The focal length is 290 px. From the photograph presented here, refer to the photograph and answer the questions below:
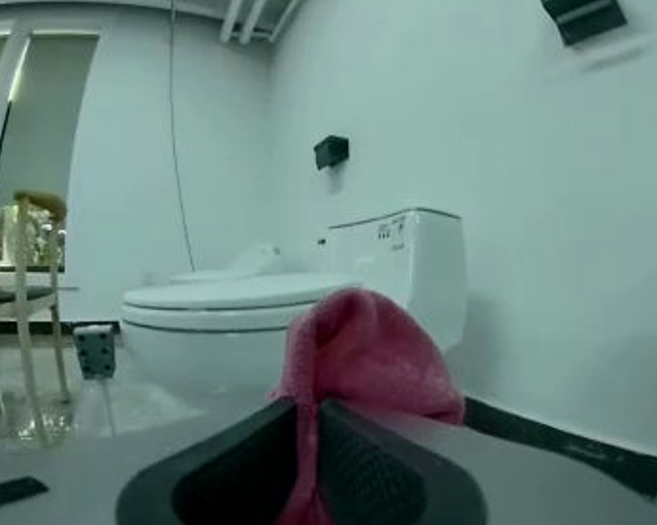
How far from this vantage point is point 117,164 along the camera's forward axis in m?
1.709

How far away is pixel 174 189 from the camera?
190.4 centimetres

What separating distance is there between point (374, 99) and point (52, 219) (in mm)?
1301

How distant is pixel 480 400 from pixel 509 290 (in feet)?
1.072

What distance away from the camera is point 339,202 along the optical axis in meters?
1.366

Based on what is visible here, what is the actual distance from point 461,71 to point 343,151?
25.79 inches

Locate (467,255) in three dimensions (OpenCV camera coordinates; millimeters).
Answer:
(400, -20, 789)

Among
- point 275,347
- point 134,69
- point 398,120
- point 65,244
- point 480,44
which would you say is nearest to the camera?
point 275,347

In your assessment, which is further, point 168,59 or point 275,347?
point 168,59

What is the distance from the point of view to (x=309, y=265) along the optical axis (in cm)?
165.1

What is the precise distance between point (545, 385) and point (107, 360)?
3.109 feet

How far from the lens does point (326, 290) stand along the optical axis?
0.470 m

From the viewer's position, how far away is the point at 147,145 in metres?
1.814

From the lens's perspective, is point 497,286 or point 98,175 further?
point 98,175

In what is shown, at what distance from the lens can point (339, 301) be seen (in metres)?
0.114

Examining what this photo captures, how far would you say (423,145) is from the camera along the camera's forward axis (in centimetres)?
91.3

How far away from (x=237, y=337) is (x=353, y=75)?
52.52 inches

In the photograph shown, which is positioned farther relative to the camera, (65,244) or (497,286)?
(65,244)

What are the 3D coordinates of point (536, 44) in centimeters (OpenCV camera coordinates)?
(53.3, -55.3, 54.4)

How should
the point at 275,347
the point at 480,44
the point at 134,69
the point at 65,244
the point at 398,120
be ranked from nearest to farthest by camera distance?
the point at 275,347 → the point at 480,44 → the point at 398,120 → the point at 65,244 → the point at 134,69

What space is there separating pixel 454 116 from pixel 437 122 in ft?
0.229

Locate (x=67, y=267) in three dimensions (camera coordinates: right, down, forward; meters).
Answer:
(-1.769, 0.026, 1.537)

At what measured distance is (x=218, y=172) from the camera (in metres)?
2.058
